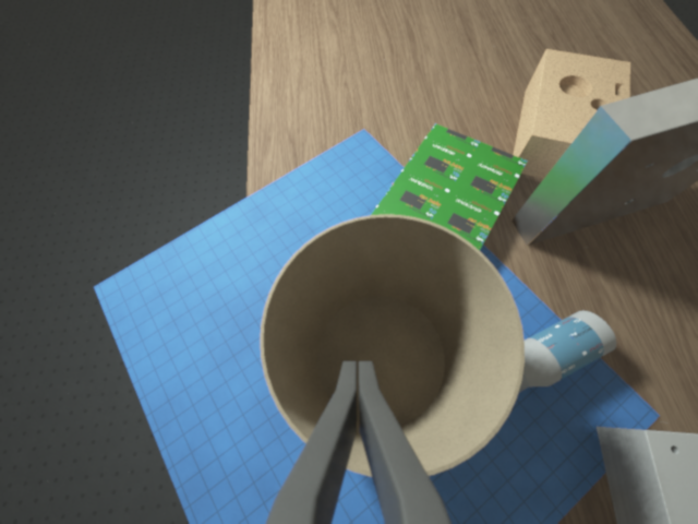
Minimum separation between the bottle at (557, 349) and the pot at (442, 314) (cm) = 3.9
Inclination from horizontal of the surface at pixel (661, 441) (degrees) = 0
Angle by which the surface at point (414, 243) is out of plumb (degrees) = 5
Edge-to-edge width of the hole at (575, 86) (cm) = 4.0
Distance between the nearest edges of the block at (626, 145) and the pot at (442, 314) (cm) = 13.8
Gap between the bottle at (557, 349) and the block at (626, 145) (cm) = 9.2
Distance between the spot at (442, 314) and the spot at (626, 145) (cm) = 20.1
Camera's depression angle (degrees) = 66
